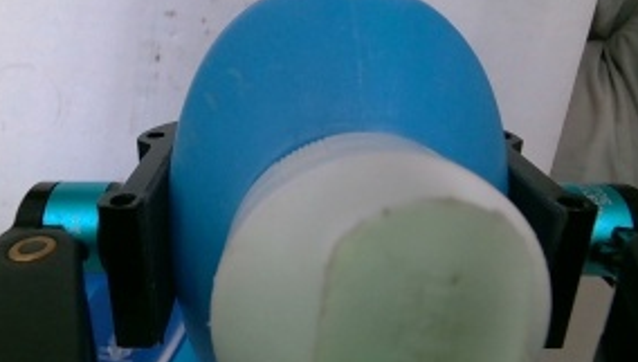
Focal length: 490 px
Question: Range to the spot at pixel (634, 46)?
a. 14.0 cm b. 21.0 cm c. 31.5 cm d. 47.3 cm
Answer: d.

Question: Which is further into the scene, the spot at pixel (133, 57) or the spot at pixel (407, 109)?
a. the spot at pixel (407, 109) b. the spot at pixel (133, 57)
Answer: b.

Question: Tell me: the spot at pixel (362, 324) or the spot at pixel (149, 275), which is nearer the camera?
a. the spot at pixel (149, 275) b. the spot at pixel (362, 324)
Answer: b.

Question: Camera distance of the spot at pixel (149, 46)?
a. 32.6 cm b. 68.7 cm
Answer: a.

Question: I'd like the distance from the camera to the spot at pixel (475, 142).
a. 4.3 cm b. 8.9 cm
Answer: b.

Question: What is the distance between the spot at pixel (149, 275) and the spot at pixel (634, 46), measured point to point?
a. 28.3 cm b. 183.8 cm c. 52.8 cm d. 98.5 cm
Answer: c.

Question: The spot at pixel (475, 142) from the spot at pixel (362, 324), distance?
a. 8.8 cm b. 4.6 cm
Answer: b.

